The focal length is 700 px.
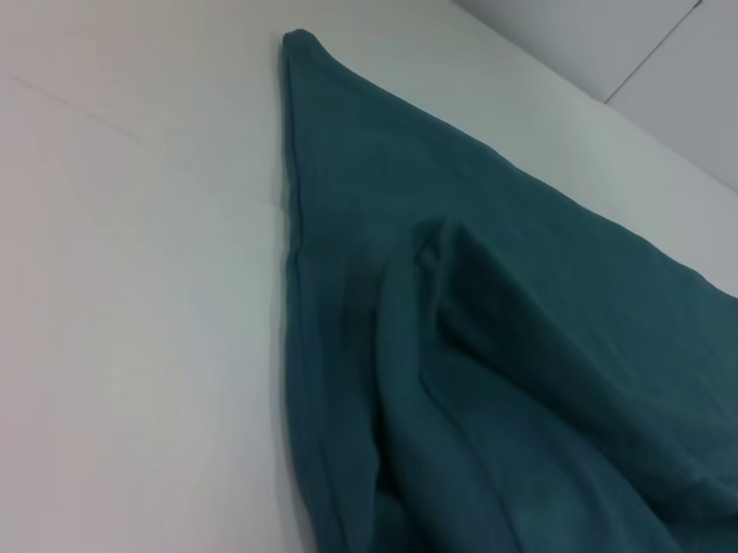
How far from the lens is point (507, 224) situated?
0.48 m

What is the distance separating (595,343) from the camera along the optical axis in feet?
1.40

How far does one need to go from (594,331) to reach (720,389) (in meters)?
0.12

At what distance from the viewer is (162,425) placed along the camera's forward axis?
21.5cm

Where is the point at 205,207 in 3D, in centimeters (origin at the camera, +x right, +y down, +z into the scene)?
(-6.6, -3.1, 30.1)

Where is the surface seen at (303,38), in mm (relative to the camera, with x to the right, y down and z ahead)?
(-38, -161, 467)

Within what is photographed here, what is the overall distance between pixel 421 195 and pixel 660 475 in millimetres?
200

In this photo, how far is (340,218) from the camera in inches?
13.89

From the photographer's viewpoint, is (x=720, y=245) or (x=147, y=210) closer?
(x=147, y=210)

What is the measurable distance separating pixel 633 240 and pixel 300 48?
0.33 meters

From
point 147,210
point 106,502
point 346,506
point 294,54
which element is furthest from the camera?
point 294,54

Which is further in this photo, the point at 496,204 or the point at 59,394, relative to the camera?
the point at 496,204

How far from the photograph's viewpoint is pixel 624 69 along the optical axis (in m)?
0.91

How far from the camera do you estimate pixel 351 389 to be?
0.27 m

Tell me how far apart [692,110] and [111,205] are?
0.90 meters

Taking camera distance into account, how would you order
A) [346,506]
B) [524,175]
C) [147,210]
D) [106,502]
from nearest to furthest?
[106,502] < [346,506] < [147,210] < [524,175]

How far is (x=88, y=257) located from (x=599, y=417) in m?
0.24

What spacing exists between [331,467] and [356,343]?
6.6cm

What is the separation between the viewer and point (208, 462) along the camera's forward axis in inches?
8.48

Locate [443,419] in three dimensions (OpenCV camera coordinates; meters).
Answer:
(0.034, 0.057, 0.288)

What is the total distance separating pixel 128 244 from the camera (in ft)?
0.85

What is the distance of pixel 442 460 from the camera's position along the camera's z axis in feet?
0.88

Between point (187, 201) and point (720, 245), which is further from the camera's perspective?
point (720, 245)
